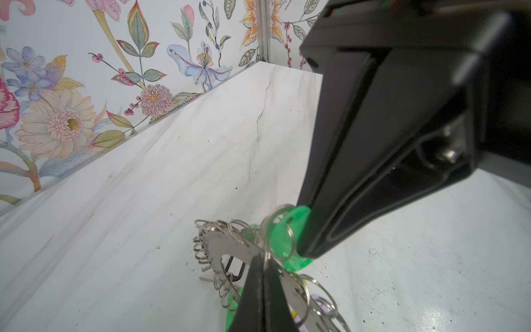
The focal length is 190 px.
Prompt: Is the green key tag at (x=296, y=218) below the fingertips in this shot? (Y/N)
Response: N

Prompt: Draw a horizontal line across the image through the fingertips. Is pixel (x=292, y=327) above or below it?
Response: below

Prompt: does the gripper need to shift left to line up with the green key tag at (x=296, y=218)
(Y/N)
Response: N

